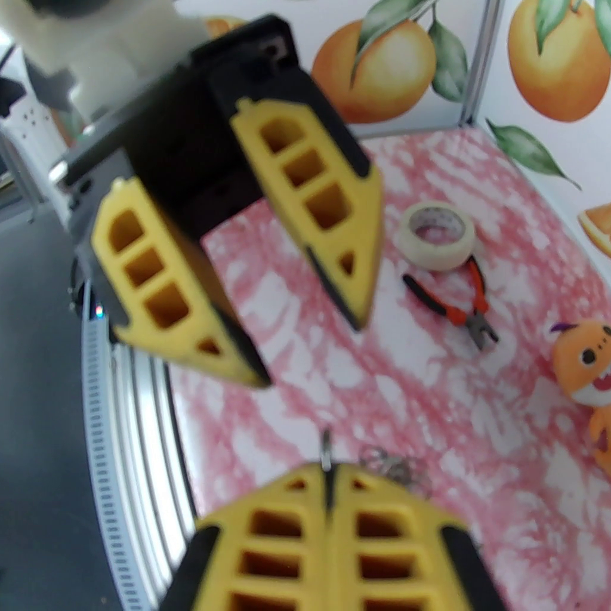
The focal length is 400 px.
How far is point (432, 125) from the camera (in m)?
0.884
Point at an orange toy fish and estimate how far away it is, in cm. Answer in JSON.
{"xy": [592, 370], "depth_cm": 39.9}
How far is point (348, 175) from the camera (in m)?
0.097
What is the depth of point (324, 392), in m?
0.469
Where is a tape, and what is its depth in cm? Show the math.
Position in the image: (438, 258)
Edges: (399, 230), (474, 242)
Size in the image = √((474 - 399)² + (242 - 230)²) = 76 px
Physical size ≈ 11.1 cm
Depth = focal length · physical size / size in the image = 400 · 11.1 / 76 = 58.4 cm
